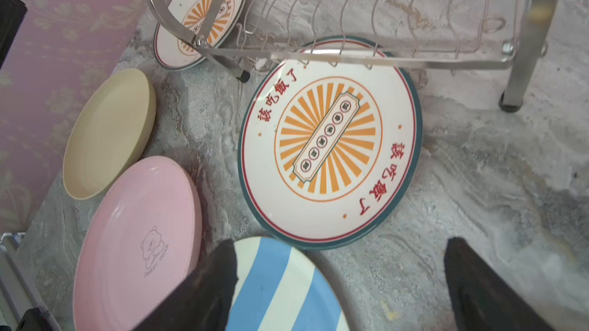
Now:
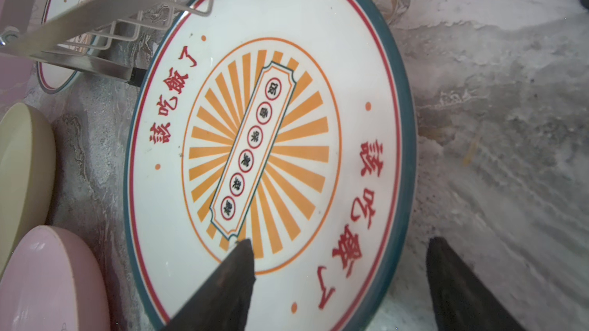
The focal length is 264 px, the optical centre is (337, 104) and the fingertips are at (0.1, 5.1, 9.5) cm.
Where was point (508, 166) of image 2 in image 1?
[458, 166]
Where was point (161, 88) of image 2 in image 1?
[271, 89]
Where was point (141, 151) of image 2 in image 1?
[252, 122]
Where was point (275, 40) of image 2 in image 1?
[350, 80]
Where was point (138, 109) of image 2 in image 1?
[254, 97]
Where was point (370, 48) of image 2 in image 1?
[406, 99]
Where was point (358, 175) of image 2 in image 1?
[388, 157]
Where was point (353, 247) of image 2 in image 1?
[382, 189]
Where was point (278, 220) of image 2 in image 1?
[338, 175]
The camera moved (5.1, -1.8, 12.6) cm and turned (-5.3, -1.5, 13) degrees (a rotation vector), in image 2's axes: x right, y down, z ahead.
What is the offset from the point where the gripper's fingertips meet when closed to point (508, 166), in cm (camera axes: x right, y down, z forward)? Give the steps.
Same point in image 1: (458, 166)
Lens distortion: small, but non-square pixels can throw off triangulation
Depth by eye ≈ 9.8 cm
Right of the camera = (x − centre x) × depth / focal length = (508 − 337) × 9.8 / 264 = 6.3 cm
Down from the camera = (y − centre y) × depth / focal length = (166 − 104) × 9.8 / 264 = 2.3 cm
Offset = (right, down, depth) − fingertips = (6.3, 2.3, 9.8) − (0.1, 5.1, 9.5) = (6.2, -2.8, 0.3) cm
Would the fingertips close on that exact spot? no
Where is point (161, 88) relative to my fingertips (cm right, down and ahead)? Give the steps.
Same point in image 1: (271, 89)
Lens distortion: small
Corrected for the turn = (271, 89) rotated by (5.3, 1.5, -13) degrees = (273, 79)
Shift in x = 273 − 161 = 112 px
Pixels from centre = 273 − 337 = -64 px
Depth = (focal length × move right − pixels from centre × move ahead) / shift = (264 × 5.1 − (-64) × 12.6) / 112 = (1346.4 − (-806.4)) / 112 = 2152.8 / 112 = 19.2 cm
Right of the camera = (x − centre x) × depth / focal length = (161 − 337) × 19.2 / 264 = -12.8 cm
Down from the camera = (y − centre y) × depth / focal length = (88 − 104) × 19.2 / 264 = -1.2 cm
Offset = (right, down, depth) − fingertips = (-12.8, -1.2, 19.2) − (0.1, 5.1, 9.5) = (-12.9, -6.3, 9.7) cm
Would the fingertips close on that exact spot? no
